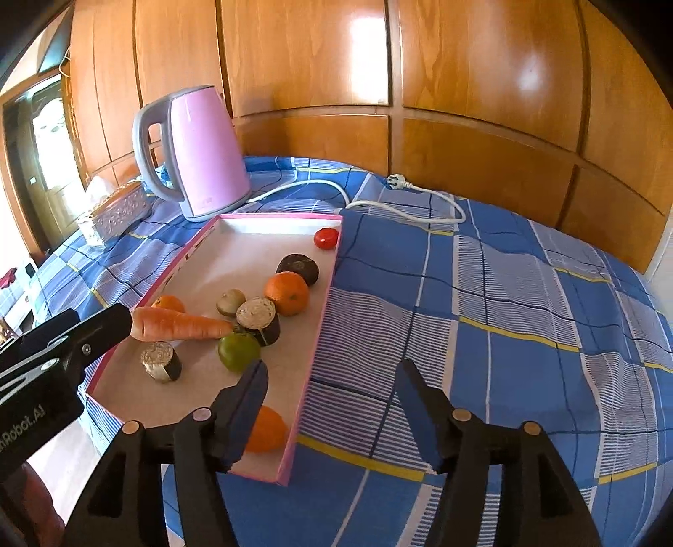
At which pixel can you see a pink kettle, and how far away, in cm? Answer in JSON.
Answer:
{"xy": [198, 154], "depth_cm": 33.1}

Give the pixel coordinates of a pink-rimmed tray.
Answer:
(320, 303)

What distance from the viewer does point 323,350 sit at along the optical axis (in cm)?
20.8

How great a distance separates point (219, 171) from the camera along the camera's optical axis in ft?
1.21

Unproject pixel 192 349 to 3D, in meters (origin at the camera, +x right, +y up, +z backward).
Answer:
(-0.124, -0.050, -0.206)

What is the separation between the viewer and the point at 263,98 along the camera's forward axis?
0.43 meters

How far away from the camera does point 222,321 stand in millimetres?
214

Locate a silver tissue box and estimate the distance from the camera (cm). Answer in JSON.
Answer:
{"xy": [118, 211], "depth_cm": 40.5}

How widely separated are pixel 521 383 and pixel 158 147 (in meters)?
0.99

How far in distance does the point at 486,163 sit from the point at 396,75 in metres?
0.23

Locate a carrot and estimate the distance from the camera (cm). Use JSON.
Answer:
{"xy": [181, 324], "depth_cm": 18.9}

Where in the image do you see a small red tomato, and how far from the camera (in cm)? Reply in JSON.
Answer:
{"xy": [326, 238], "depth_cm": 29.7}

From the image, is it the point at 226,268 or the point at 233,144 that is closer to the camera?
the point at 226,268

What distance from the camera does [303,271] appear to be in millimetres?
250

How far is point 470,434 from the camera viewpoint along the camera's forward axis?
0.201ft

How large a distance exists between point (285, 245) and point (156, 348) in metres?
0.20

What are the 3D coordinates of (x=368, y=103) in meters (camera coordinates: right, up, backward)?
(0.071, 0.352, -0.383)

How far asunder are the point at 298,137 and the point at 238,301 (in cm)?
41.9

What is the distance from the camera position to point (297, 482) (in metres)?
0.13

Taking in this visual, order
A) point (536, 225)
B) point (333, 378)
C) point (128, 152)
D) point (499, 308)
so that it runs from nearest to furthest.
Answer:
1. point (333, 378)
2. point (499, 308)
3. point (536, 225)
4. point (128, 152)

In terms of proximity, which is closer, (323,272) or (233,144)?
(323,272)

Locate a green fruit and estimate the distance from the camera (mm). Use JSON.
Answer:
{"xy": [238, 351], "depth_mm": 178}

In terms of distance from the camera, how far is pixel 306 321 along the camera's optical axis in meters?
0.23
